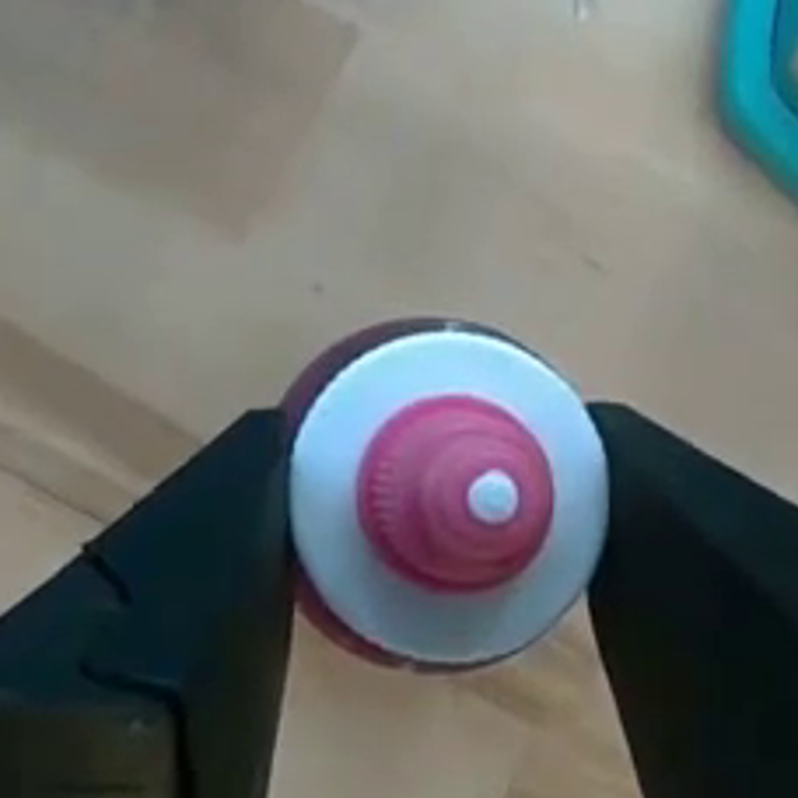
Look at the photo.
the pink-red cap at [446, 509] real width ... 1.6 centimetres
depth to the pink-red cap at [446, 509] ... 9.0 centimetres
